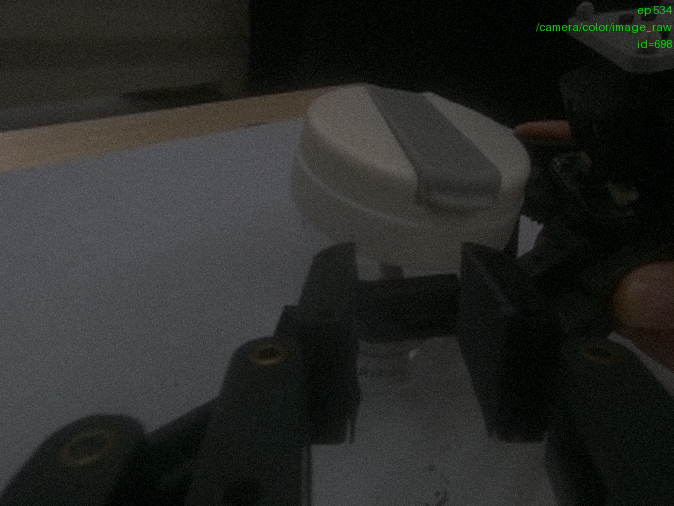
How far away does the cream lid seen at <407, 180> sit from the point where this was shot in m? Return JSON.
{"answer_m": 0.128}
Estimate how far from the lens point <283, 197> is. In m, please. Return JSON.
{"answer_m": 0.329}
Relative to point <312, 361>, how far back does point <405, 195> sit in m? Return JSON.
{"answer_m": 0.053}
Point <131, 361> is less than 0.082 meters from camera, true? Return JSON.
{"answer": false}
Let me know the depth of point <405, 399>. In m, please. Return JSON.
{"answer_m": 0.207}
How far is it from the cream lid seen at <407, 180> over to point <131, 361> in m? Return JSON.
{"answer_m": 0.148}
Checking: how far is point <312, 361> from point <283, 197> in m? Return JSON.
{"answer_m": 0.262}
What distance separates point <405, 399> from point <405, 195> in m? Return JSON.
{"answer_m": 0.115}
